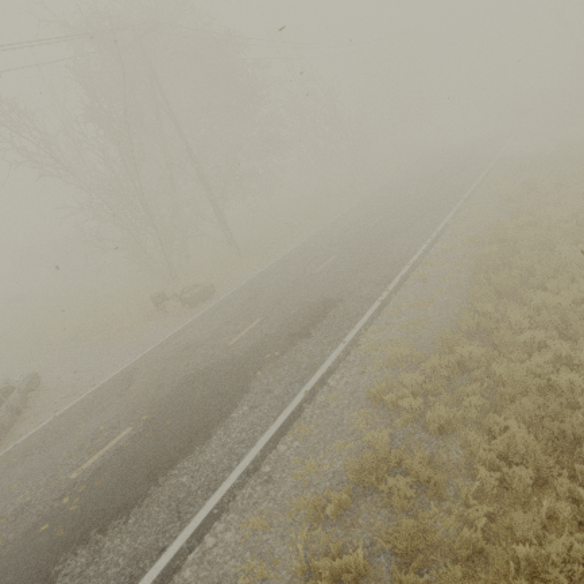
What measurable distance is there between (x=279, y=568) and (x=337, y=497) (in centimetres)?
122

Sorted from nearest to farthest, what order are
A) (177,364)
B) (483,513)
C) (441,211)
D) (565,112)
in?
(483,513), (177,364), (441,211), (565,112)

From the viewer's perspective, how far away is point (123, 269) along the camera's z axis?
29151 millimetres

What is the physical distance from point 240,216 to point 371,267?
21671 mm

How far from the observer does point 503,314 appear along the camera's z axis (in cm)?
1032

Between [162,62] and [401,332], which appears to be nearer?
[401,332]

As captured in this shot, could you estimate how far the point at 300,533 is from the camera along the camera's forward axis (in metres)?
6.68

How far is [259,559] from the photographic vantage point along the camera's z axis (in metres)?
6.57

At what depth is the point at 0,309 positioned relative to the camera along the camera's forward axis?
32.3m

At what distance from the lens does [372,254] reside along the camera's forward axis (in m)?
16.3

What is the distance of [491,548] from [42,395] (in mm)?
14074

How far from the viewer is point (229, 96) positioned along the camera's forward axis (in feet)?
88.5

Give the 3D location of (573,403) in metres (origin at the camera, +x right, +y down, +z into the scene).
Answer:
(4.82, 1.88, 7.35)

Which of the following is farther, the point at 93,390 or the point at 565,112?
the point at 565,112

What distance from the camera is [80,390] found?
14.2 meters

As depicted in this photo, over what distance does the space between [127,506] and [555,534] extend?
6837 millimetres

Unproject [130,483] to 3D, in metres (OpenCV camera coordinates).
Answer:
(-3.09, 3.62, 8.78)

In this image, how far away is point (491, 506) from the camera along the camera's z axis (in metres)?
6.31

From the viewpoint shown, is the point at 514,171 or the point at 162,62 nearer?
the point at 514,171

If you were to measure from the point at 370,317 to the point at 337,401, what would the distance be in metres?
3.37

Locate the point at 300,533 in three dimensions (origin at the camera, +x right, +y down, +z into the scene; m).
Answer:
(0.14, 3.51, 6.68)

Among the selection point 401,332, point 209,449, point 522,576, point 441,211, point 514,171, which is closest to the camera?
point 522,576

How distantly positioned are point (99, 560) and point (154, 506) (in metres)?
1.05
